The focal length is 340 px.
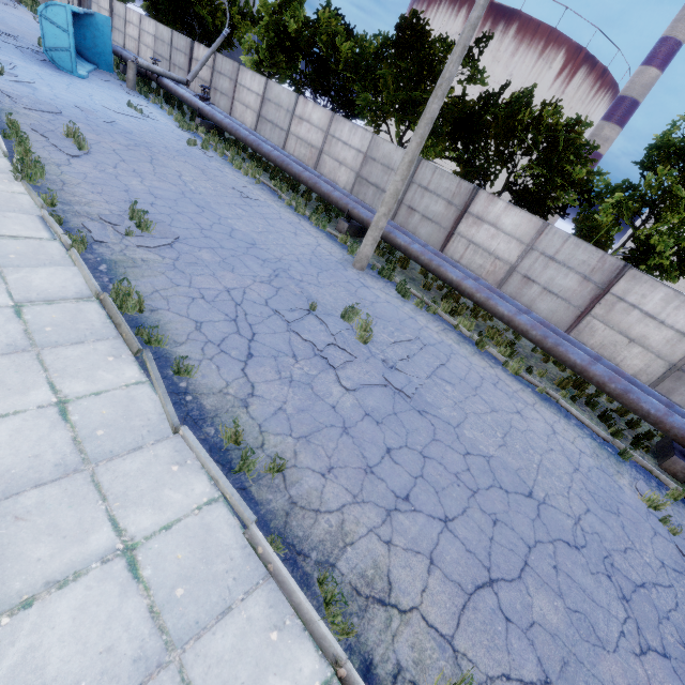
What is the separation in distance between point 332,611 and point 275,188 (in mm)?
15706

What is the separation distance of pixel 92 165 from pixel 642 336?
17.5 metres

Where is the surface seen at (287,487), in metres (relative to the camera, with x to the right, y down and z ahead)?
(-0.70, 1.85, 4.37)

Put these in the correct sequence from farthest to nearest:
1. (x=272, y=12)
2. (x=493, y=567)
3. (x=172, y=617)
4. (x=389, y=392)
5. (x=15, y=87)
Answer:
(x=272, y=12), (x=15, y=87), (x=389, y=392), (x=493, y=567), (x=172, y=617)

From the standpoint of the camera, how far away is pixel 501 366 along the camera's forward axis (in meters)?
10.1

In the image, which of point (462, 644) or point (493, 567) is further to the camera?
point (493, 567)

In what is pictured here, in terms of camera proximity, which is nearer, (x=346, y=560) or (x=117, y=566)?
(x=117, y=566)

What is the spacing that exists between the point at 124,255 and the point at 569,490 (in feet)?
32.9

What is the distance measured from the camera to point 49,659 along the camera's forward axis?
2535 millimetres

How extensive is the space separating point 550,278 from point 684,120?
6614 mm

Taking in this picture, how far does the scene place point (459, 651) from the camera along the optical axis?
145 inches

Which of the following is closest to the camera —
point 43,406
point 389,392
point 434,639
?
point 434,639

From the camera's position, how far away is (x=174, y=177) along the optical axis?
11766 mm

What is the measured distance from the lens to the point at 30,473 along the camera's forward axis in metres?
3.40

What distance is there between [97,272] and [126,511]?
4630mm

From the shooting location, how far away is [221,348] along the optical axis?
592cm

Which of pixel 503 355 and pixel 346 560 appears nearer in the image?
pixel 346 560

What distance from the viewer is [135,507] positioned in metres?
3.52

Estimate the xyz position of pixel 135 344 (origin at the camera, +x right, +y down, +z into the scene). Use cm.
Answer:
(-304, 2, 504)

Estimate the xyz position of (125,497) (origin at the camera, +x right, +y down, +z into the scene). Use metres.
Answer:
(-2.26, 1.61, 3.57)

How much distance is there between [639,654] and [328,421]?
5108 mm

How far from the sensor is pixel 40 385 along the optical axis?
4133mm

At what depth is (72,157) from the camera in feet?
31.7
